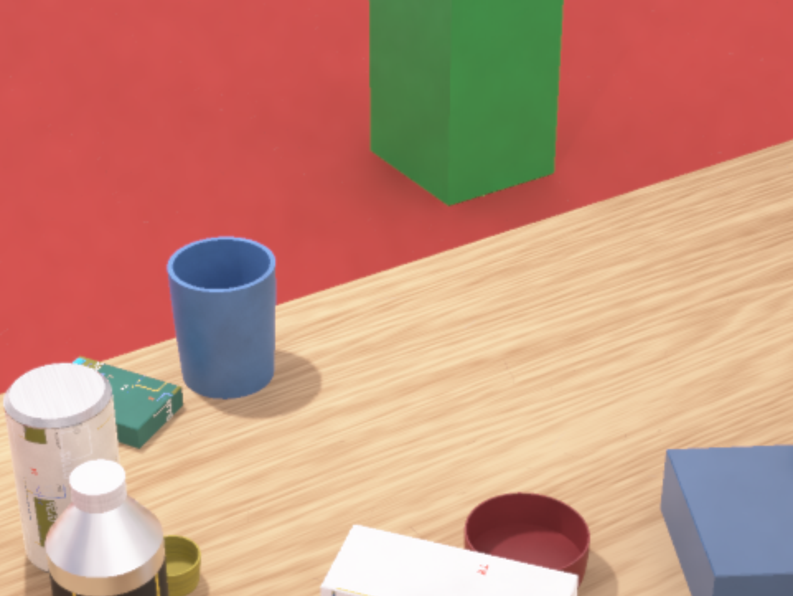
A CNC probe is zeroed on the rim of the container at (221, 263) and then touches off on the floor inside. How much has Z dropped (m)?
roughly 0.086m
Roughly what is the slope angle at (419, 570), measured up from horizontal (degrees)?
roughly 0°
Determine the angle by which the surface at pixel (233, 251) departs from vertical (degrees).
roughly 1°
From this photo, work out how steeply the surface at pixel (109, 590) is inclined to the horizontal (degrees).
roughly 90°
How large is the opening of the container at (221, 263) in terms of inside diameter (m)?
roughly 0.070m
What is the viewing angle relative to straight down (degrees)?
roughly 58°
